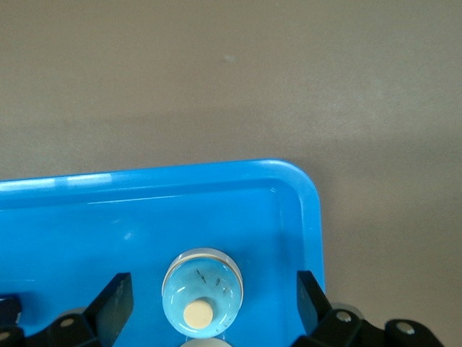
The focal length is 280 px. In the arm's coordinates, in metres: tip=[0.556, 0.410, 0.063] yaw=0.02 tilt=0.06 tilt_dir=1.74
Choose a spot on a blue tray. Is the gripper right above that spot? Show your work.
Blue tray: pixel (74, 230)
Spot straight below the gripper: (219, 243)
Offset right in the picture: about -0.117 m
Offset up in the picture: about 0.012 m
Picture right, in the arm's axes = (cos(yaw), sin(yaw)) = (cos(0.02), sin(0.02)) = (1.000, 0.020)
Picture up, in the arm's axes = (-sin(yaw), cos(yaw)) = (-0.020, 1.000)
Move = offset right * picture right + offset up * picture up = -0.117 * (1.000, 0.020) + 0.012 * (-0.020, 1.000) = (-0.117, 0.010) m
Target = tip + move = (0.556, 0.410) + (-0.117, 0.010) = (0.439, 0.420) m
Distance to move = sqrt((-0.117)^2 + 0.010^2) = 0.117 m
Lined up (within 0.02 m)? 0.117 >= 0.02, so no
